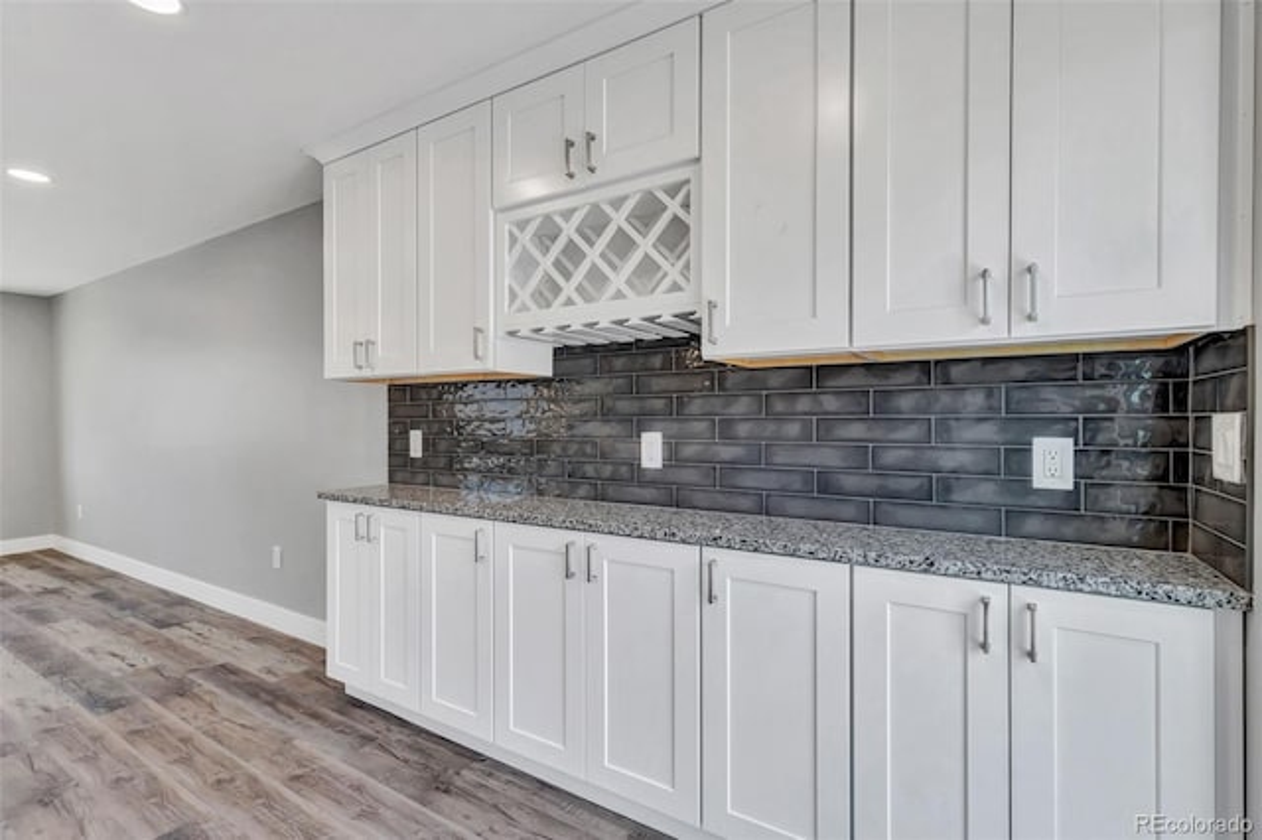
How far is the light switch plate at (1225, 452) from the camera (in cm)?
122.9
